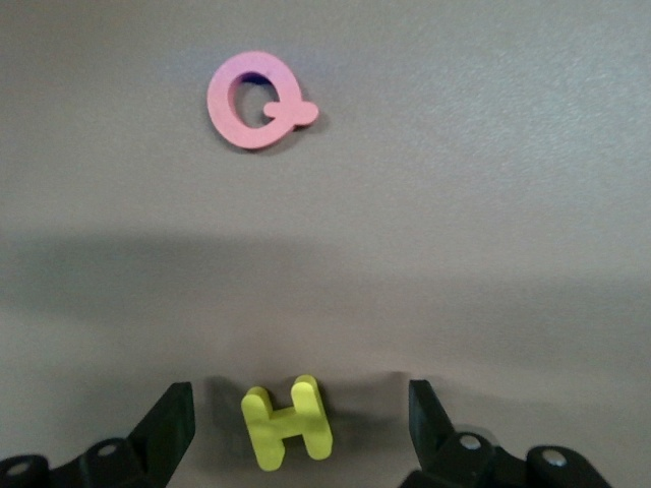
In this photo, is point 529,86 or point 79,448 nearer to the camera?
point 529,86

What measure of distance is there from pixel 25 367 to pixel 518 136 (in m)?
0.21

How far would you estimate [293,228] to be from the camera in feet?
0.49

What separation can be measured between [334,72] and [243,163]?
1.81 inches

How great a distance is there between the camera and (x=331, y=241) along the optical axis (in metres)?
0.15

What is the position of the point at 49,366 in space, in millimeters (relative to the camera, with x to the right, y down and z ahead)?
(-115, 50, 161)

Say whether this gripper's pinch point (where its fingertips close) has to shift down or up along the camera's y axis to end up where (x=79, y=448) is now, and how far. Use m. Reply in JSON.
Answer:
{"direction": "down", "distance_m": 0.027}

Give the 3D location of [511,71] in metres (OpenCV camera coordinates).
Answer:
(0.064, -0.061, 0.137)

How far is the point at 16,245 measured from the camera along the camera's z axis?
0.507ft

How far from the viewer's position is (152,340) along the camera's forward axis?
15.7 centimetres

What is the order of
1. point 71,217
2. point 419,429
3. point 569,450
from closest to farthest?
point 569,450 < point 419,429 < point 71,217

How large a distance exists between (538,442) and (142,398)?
0.16m

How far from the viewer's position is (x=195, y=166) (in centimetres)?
14.7

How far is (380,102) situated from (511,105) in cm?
4.6

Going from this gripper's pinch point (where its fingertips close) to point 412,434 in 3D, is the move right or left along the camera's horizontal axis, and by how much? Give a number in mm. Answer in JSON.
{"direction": "right", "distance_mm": 41}

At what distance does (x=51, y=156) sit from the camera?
149 mm

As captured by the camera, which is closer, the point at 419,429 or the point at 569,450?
the point at 569,450

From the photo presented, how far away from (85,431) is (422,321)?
0.484 ft

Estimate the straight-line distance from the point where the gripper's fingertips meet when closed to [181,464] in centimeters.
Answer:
6.0

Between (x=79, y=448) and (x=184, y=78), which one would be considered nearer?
(x=184, y=78)

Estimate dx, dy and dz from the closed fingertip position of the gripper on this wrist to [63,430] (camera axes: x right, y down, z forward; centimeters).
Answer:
(-10.1, 1.9, 0.1)

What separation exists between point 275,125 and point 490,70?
7.8cm

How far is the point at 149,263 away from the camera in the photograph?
15.3 cm

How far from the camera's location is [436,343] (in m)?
0.15

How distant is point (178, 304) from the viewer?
0.507 ft

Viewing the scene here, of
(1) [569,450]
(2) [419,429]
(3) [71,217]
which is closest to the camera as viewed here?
(1) [569,450]

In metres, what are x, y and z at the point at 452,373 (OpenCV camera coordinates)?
(0.048, 0.050, 0.153)
